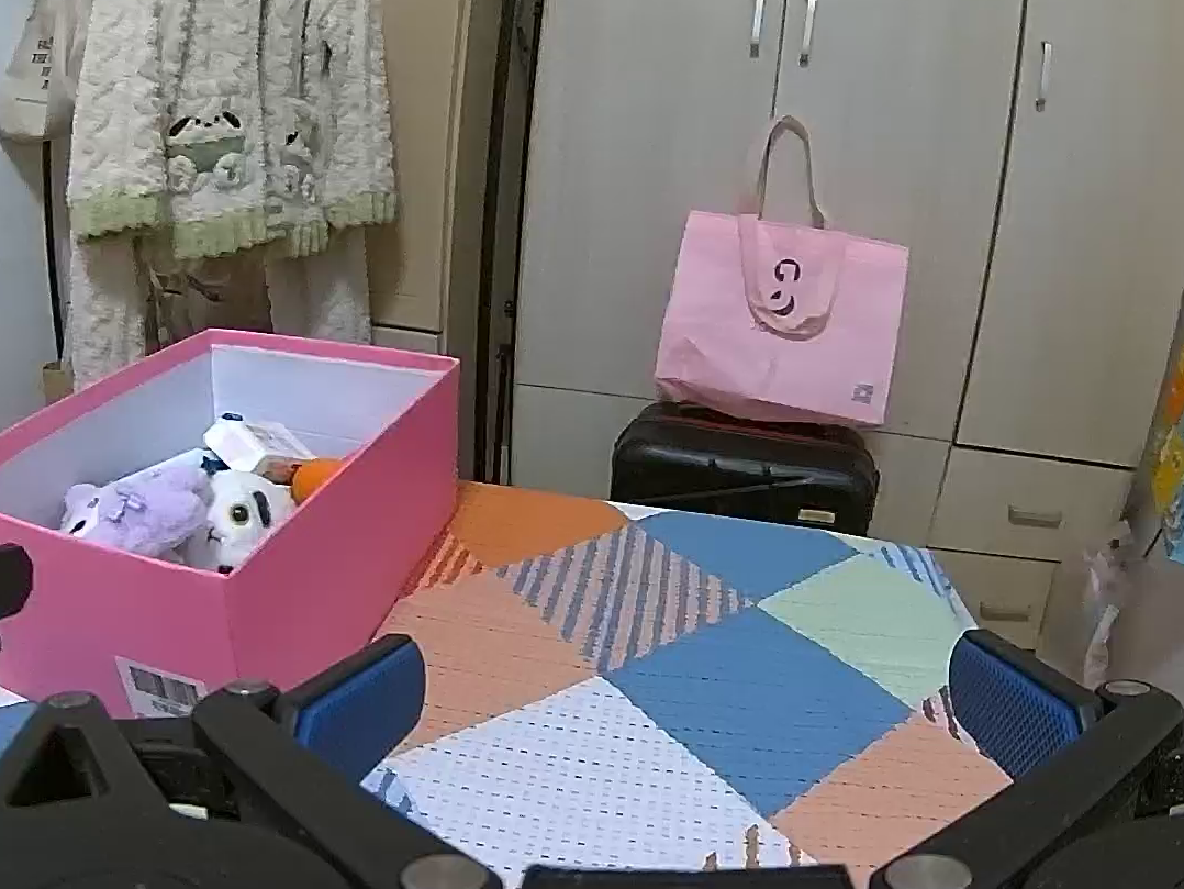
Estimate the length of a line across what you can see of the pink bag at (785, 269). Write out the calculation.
Real size ≈ 30.7 cm
Opposite edges: (679, 253), (904, 289)
Apparent size = √((904 - 679)² + (289 - 253)²) = 228 px
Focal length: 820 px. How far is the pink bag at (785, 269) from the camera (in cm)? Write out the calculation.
Distance from the camera = focal length × real size / apparent size = 820 × 30.7 / 228 = 110.4 cm
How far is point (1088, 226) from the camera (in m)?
1.09
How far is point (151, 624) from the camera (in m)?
0.26
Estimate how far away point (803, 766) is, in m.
0.36
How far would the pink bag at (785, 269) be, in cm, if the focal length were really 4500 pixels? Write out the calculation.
Distance from the camera = focal length × real size / apparent size = 4500 × 30.7 / 228 = 605.9 cm
